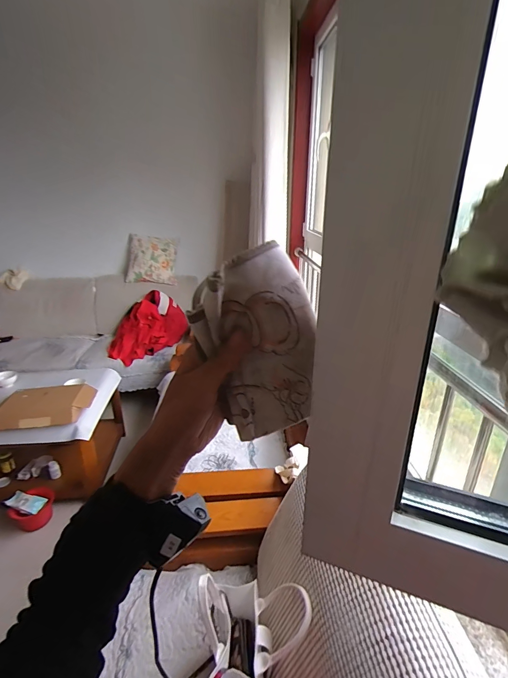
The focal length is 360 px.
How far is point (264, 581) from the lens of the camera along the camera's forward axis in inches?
39.74

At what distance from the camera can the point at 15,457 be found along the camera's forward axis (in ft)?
5.941

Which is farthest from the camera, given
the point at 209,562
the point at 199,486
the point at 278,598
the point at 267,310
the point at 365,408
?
the point at 199,486

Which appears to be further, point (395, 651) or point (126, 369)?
point (126, 369)

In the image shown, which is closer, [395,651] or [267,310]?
[267,310]

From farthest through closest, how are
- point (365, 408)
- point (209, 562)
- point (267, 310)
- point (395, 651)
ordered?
1. point (209, 562)
2. point (395, 651)
3. point (267, 310)
4. point (365, 408)

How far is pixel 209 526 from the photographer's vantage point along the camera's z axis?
116.8 centimetres

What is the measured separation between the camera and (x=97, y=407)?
1.909 m

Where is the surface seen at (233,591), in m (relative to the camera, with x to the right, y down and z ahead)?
(-0.053, 0.643, 0.909)

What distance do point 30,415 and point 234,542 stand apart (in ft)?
3.746

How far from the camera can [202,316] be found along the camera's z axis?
0.284m

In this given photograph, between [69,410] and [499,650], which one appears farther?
[69,410]

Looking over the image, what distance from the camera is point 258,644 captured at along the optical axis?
2.639 ft

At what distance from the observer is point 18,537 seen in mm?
1717

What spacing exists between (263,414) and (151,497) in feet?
0.408

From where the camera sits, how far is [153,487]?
0.315 metres

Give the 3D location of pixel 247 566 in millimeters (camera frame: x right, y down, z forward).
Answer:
(-21, 737, 1160)

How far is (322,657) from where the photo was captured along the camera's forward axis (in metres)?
0.703

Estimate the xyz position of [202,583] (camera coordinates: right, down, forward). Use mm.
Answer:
(-110, 525, 766)

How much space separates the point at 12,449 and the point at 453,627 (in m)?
1.925

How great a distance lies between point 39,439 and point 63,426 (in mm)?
130

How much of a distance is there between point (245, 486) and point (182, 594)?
389 mm

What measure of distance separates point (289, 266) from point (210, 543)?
1147 millimetres
